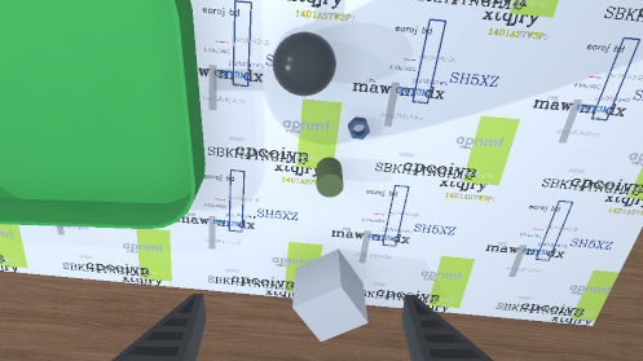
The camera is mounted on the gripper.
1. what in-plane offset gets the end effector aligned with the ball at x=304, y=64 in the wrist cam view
0.0 centimeters to the right; 2.2 centimeters up
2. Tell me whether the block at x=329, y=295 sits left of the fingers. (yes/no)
No
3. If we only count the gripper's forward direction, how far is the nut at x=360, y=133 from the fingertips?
30.0 centimeters
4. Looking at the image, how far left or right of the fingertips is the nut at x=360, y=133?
5.7 centimeters to the right
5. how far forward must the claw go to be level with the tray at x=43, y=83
30.9 centimeters
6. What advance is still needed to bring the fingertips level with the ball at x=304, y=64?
24.8 centimeters
